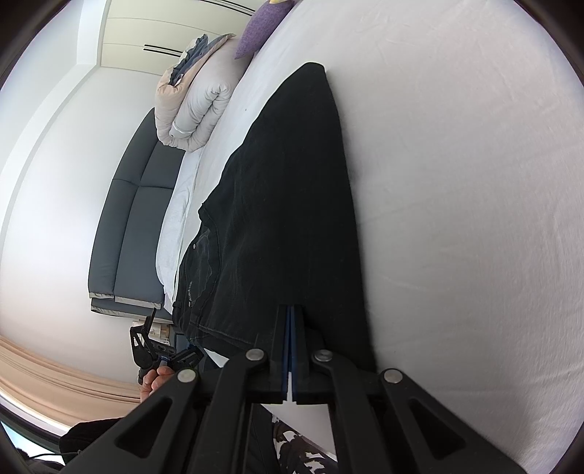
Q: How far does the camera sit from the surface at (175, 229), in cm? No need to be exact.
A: About 120 cm.
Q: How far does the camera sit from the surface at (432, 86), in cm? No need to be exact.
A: About 7 cm.
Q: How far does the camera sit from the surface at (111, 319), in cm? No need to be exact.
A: About 118 cm.
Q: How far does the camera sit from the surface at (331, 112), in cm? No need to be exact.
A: About 13 cm.
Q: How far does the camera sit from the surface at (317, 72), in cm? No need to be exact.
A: About 15 cm.
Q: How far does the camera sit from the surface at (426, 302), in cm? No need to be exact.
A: About 7 cm.
